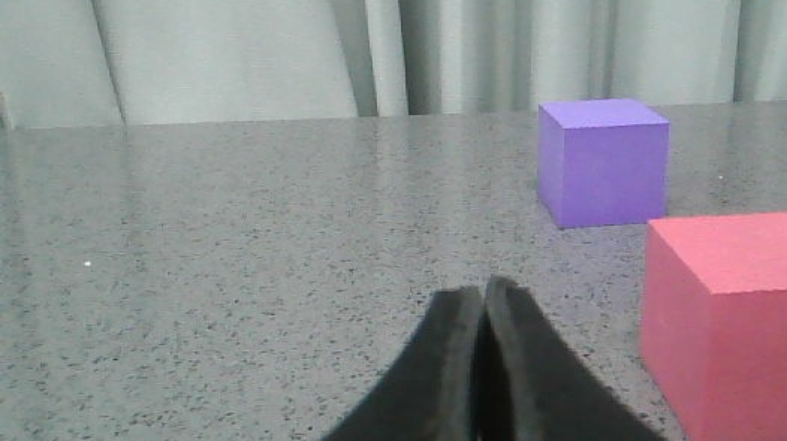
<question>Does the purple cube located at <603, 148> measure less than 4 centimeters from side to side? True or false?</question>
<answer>false</answer>
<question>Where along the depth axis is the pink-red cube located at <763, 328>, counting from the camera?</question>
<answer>approximately 22.9 centimeters</answer>
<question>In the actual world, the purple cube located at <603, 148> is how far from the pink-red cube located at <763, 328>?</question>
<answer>approximately 18.4 centimeters</answer>
